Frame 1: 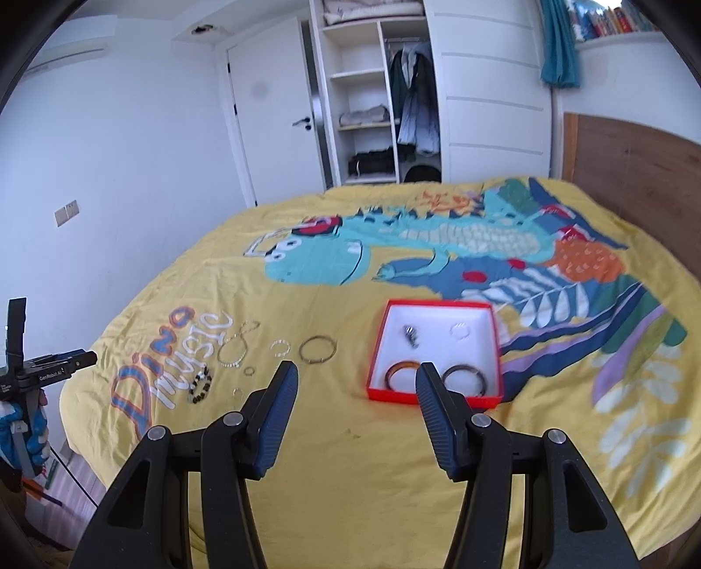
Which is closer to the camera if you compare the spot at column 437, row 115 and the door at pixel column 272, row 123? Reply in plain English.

Should be the spot at column 437, row 115.

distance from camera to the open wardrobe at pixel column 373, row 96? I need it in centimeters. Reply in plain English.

164.3 centimetres.

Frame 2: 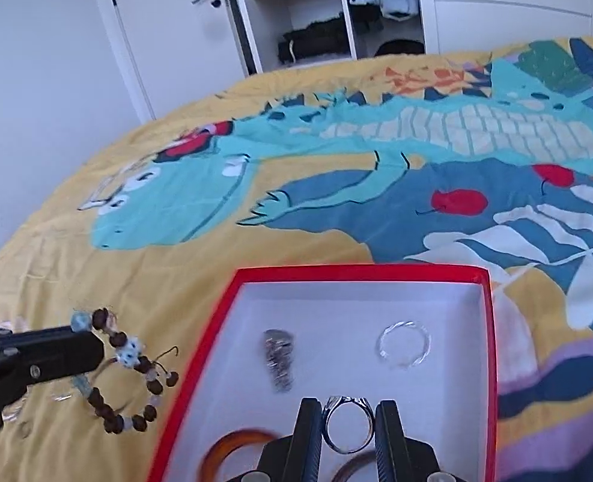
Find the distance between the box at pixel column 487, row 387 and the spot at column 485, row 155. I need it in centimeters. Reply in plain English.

It's about 34.9 centimetres.

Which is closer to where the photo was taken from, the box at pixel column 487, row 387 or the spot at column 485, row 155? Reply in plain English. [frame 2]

The nearer one is the box at pixel column 487, row 387.

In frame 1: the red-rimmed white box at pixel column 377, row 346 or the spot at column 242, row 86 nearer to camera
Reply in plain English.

the red-rimmed white box at pixel column 377, row 346

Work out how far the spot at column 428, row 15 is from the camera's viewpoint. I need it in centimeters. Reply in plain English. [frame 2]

About 114.0 centimetres.

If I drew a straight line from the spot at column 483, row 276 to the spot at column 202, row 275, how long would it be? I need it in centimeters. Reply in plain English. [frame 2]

About 27.4 centimetres, straight-line.

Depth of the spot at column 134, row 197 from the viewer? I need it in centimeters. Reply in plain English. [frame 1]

I'd estimate 122.1 centimetres.

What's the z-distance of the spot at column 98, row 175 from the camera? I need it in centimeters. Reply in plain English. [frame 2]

I'd say 87.6 centimetres.

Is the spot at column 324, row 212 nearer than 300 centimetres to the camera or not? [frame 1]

yes

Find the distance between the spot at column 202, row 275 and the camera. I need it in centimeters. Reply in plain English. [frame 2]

The depth is 38.4 centimetres.

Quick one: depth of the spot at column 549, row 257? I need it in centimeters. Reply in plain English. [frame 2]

About 26.8 centimetres.

